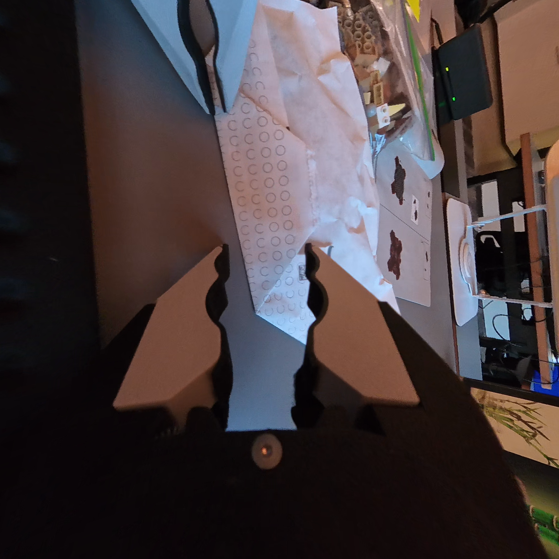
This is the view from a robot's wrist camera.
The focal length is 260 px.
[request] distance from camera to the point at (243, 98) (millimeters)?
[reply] 150
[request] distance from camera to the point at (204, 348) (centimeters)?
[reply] 7.6
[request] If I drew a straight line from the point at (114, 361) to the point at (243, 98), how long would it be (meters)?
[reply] 0.154
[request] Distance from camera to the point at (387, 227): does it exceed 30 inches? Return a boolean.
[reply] false
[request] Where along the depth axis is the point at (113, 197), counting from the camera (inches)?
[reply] 4.5
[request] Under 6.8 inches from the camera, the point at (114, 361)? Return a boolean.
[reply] true
